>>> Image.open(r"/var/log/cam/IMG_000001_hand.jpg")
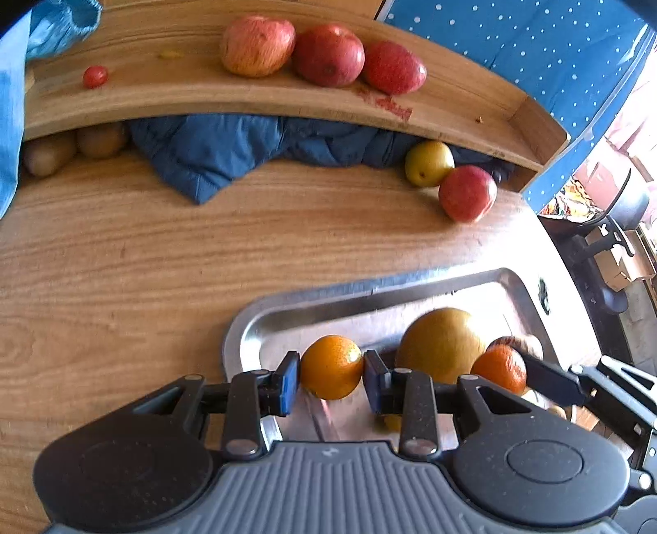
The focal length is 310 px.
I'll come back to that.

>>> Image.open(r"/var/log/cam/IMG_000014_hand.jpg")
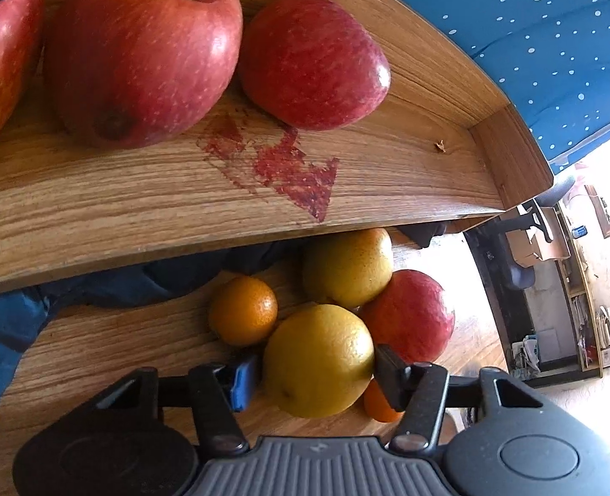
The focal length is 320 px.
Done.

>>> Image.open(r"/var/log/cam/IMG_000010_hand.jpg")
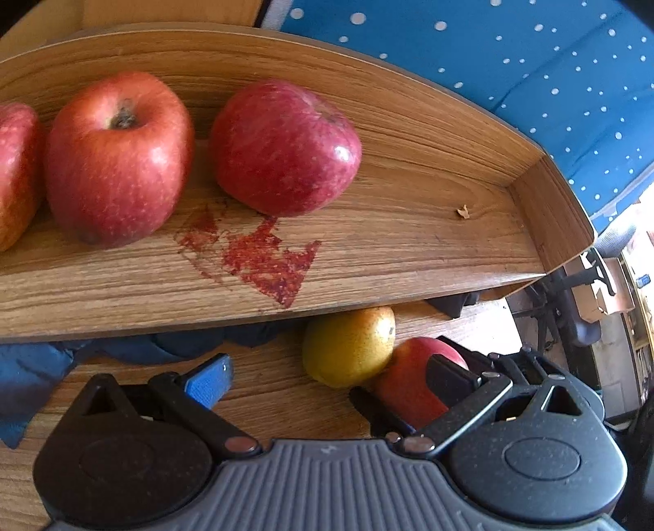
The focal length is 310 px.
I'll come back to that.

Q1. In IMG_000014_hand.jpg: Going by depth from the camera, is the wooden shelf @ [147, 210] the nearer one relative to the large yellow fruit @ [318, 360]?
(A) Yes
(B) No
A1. (A)

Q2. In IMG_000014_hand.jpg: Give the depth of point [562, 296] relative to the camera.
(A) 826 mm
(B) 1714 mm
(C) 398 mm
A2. (B)

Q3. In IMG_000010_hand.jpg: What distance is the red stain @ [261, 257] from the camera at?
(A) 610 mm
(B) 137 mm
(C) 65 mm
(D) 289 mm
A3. (B)

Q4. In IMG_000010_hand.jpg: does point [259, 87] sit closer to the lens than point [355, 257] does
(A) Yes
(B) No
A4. (A)

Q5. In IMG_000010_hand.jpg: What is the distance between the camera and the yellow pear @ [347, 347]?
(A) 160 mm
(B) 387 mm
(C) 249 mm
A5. (A)

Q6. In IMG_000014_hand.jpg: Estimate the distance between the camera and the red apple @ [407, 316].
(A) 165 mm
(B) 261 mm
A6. (A)

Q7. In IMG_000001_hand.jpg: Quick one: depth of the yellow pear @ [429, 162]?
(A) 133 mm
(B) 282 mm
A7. (B)

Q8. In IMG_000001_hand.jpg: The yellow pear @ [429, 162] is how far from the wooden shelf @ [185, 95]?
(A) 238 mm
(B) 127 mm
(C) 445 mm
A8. (A)

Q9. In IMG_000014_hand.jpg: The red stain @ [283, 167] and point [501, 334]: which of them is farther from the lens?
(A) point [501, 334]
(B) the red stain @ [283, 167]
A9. (A)

